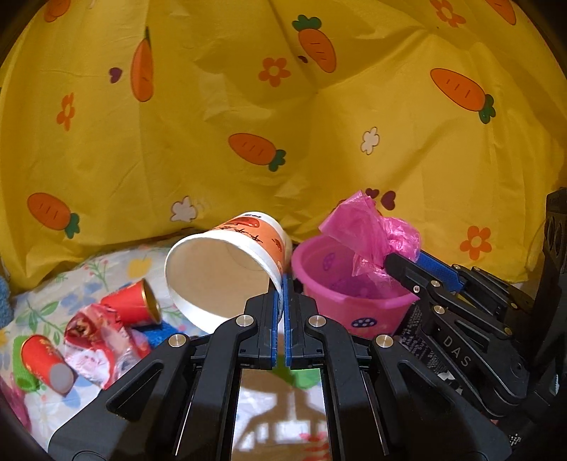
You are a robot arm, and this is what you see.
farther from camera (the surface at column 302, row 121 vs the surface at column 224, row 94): the surface at column 302, row 121
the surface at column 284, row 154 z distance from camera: 0.589 m
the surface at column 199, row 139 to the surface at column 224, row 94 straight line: 0.130 m
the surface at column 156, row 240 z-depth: 0.464 m
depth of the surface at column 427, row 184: 0.404 m
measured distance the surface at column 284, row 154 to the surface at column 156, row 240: 0.413 m
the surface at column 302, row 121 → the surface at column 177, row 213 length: 0.414 m
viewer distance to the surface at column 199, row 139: 0.456 m
